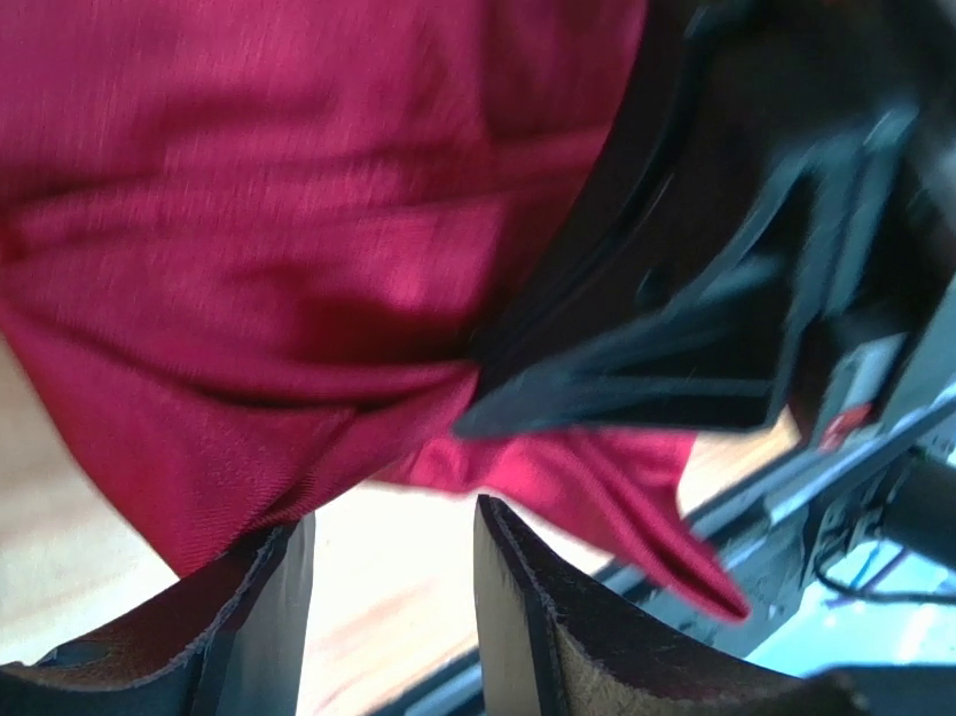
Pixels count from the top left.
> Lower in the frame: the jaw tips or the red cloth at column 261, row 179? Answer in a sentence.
The jaw tips are lower in the frame.
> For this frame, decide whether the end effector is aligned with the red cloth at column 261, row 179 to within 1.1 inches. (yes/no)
No
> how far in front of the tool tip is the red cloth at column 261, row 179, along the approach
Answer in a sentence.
Only counting the approach direction, the red cloth at column 261, row 179 is forward of the fingertip plane by 5.0 centimetres.
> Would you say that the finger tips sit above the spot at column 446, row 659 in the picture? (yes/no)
Yes.
